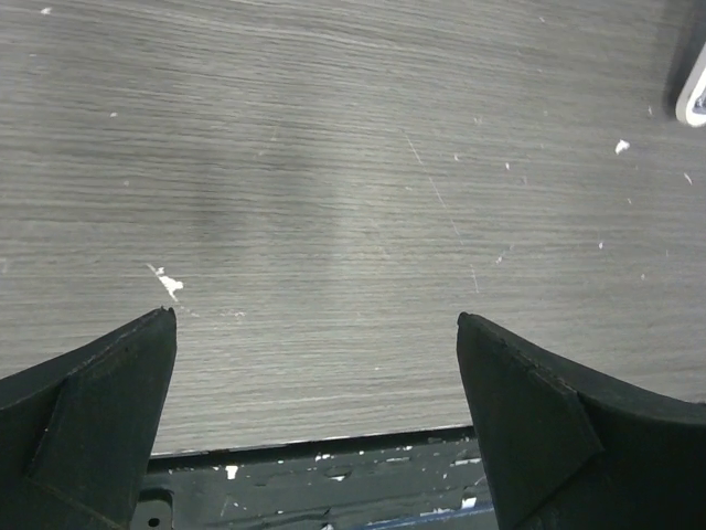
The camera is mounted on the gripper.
distance the surface at <646, 180> to the surface at <355, 127> - 20.5 centimetres
distance the surface at <247, 311> to the surface at <209, 459> - 9.2 centimetres
distance the surface at <515, 239> to the surface at <130, 368> - 24.4 centimetres
the surface at <247, 311> observed depth - 25.1 centimetres
